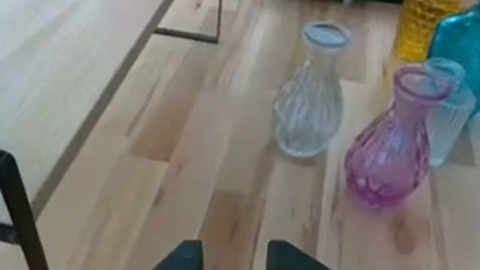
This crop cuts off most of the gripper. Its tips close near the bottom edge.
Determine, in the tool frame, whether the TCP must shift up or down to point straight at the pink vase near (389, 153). Down.
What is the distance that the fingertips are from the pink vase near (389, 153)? 28.5 centimeters.
